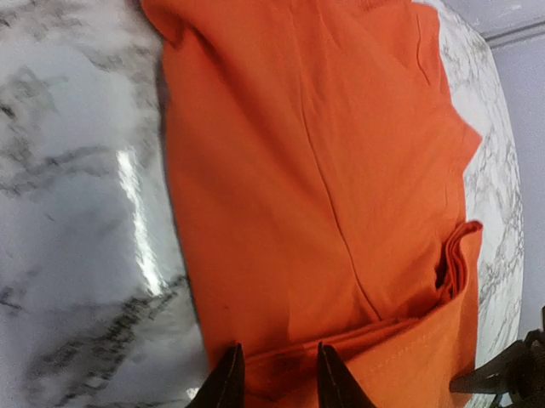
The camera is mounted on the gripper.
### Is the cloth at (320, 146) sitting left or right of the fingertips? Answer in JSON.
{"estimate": "right"}

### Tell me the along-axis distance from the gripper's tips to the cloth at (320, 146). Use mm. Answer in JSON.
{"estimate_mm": 54}

